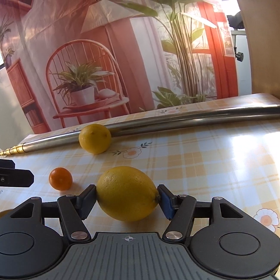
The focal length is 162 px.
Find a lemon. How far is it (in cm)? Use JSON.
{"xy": [127, 193], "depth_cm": 11.8}
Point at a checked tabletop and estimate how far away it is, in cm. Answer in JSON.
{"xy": [221, 168], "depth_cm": 17.9}
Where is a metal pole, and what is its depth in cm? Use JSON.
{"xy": [177, 123], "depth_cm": 27.3}
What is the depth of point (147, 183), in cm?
12.5
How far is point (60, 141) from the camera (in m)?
0.365
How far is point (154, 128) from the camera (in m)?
0.290
